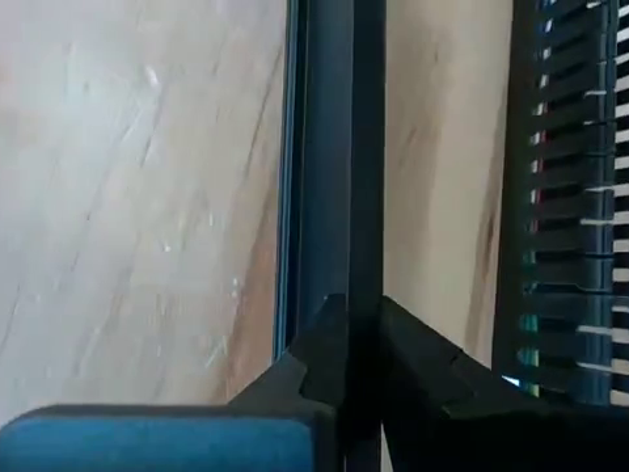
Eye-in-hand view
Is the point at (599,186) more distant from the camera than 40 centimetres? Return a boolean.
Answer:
false
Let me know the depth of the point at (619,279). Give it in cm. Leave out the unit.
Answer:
16.7
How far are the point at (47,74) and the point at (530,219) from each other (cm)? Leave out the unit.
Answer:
18.4
